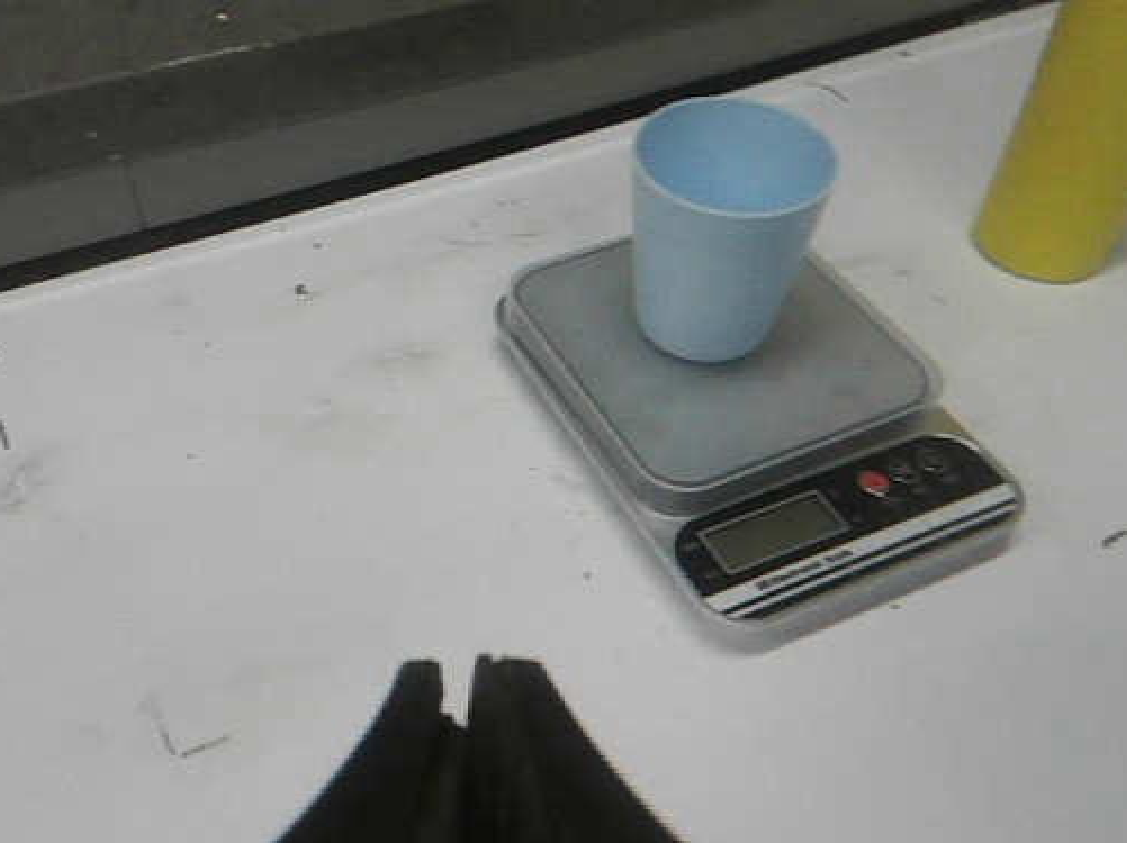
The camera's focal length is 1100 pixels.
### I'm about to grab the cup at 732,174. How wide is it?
64 millimetres

